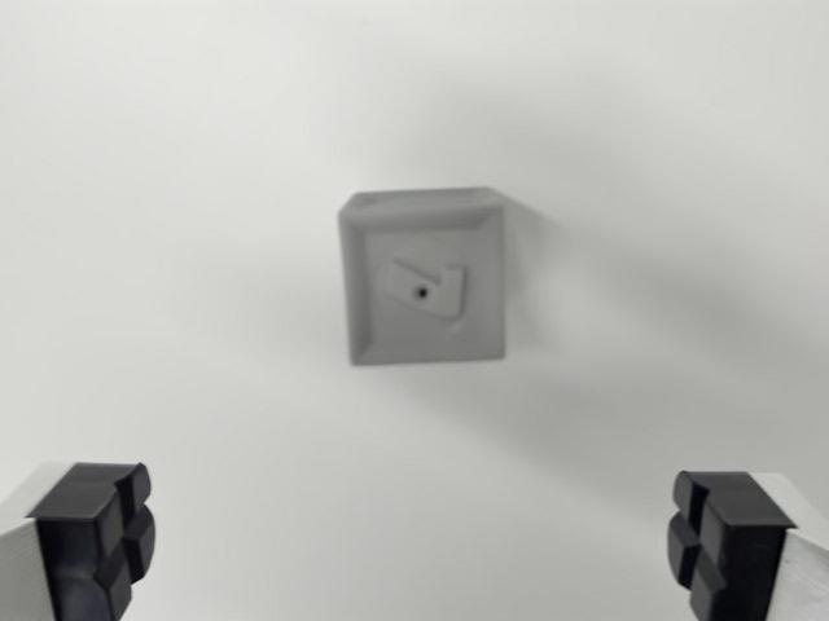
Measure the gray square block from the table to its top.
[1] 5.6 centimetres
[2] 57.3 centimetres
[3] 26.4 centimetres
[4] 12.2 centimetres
[1]
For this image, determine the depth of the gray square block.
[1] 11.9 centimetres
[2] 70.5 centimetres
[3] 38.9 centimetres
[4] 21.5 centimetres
[4]
